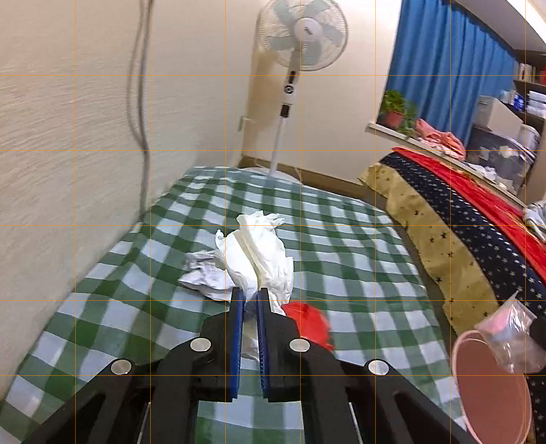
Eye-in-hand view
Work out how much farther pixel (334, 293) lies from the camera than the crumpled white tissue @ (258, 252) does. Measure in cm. about 19.2 centimetres
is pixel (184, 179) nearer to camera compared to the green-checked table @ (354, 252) nope
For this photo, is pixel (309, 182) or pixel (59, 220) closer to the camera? pixel (59, 220)
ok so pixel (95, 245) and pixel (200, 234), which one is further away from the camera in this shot pixel (200, 234)
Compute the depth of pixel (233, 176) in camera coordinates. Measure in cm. about 56.1 centimetres
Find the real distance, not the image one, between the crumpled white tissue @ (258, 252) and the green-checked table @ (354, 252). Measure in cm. about 31.7 centimetres
